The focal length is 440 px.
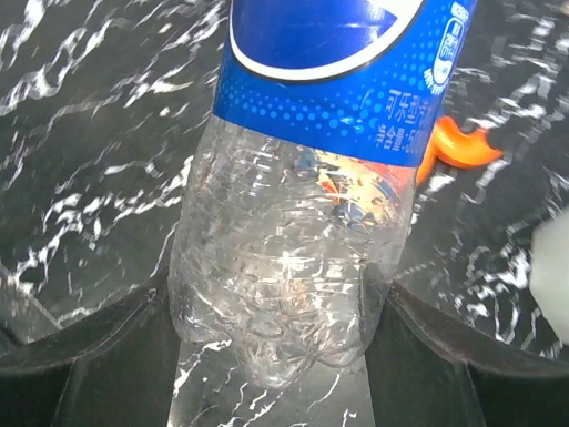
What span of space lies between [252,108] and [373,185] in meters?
0.033

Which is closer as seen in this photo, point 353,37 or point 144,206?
point 353,37

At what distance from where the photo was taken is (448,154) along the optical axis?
0.454 meters

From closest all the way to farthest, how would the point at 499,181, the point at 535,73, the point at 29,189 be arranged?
the point at 29,189, the point at 499,181, the point at 535,73

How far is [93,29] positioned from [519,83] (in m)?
0.473

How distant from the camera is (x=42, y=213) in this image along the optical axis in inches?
14.70

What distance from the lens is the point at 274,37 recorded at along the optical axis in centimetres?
9.2

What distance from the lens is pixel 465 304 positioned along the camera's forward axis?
17.16 inches

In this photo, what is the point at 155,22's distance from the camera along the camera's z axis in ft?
1.424

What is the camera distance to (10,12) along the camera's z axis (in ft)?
1.332

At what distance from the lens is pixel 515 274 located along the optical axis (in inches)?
17.96

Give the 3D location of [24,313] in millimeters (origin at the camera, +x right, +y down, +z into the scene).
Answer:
(-217, 83, 356)

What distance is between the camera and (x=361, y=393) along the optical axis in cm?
8.7

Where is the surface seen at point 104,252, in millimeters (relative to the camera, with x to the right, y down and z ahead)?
(-157, 34, 377)

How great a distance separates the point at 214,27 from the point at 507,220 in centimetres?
37.0

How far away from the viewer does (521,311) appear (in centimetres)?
44.8

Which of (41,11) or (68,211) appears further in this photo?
(41,11)

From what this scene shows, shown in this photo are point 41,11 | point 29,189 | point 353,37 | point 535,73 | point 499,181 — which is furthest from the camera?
point 535,73

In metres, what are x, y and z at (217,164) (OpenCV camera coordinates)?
(-0.016, -0.012, 0.107)

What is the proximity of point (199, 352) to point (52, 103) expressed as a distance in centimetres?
37.4

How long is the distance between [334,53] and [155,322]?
6.8 centimetres

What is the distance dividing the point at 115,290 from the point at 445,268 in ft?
1.037

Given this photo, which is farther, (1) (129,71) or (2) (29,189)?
(1) (129,71)
